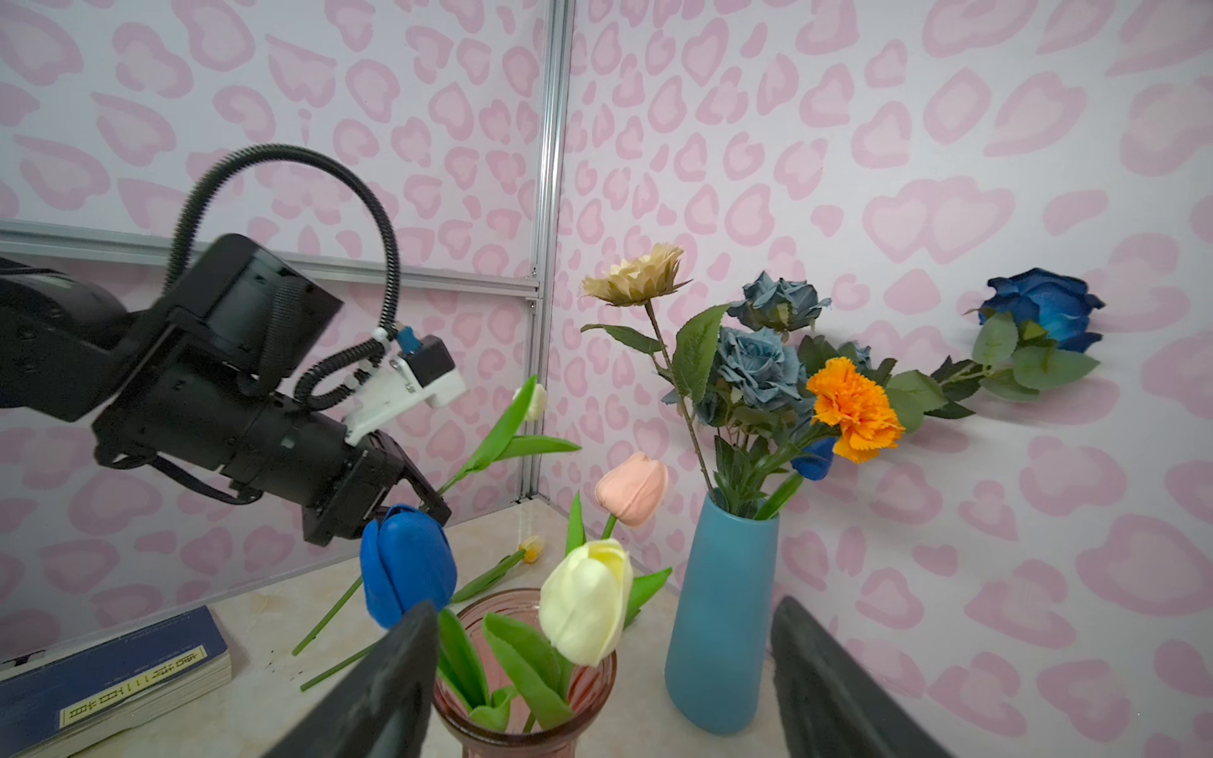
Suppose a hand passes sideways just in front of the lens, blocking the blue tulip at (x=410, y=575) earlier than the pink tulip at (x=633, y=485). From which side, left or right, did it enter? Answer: left
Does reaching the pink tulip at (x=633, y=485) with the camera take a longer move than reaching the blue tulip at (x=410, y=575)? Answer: yes
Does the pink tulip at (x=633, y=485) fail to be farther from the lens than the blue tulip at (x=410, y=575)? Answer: no
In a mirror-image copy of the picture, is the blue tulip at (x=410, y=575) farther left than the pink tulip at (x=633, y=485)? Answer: no
